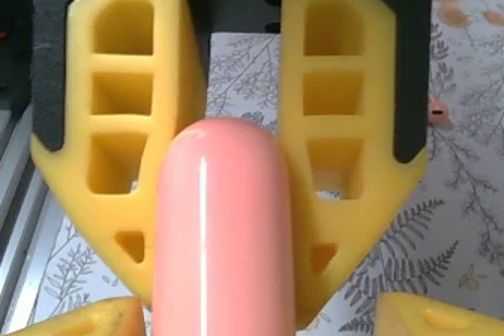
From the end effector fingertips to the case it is 1.7 cm.
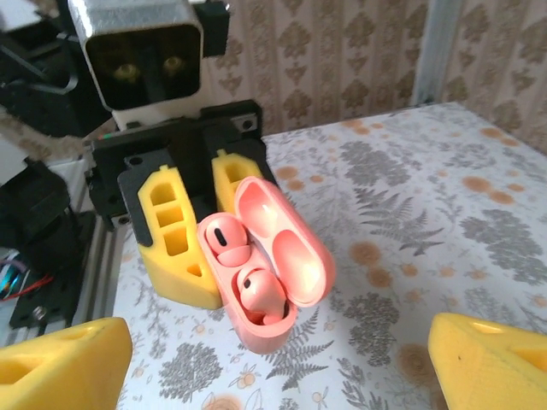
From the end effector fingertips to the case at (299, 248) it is 3.5 cm.
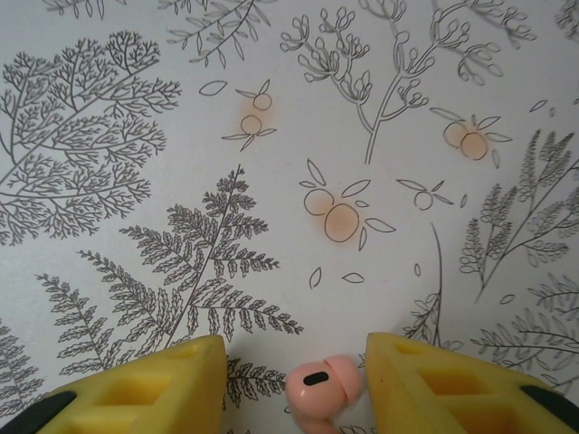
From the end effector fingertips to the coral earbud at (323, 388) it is 1.5 cm.
